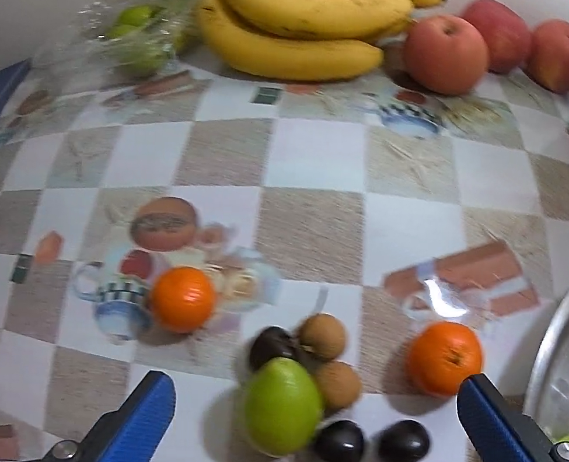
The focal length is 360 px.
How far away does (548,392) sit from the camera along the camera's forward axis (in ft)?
0.512

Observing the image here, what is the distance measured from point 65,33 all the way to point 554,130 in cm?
53.3

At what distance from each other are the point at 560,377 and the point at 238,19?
36.5cm

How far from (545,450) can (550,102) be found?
0.346m

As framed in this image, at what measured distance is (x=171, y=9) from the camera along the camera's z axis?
310 millimetres

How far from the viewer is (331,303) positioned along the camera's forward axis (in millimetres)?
198

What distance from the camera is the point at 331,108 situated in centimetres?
26.5

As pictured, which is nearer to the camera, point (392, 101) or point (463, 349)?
point (463, 349)

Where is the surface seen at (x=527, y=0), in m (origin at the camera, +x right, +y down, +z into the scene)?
(0.256, -0.267, 0.267)

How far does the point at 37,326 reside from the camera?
8.24 inches

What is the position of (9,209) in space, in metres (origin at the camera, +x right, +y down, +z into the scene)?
(-0.254, -0.028, 0.260)

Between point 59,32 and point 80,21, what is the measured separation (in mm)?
31

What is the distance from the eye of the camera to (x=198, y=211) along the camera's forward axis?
0.234 meters

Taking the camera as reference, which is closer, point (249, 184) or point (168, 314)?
point (168, 314)

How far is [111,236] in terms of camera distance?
23.4cm

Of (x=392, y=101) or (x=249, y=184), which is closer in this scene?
(x=249, y=184)

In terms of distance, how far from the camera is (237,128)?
263 mm
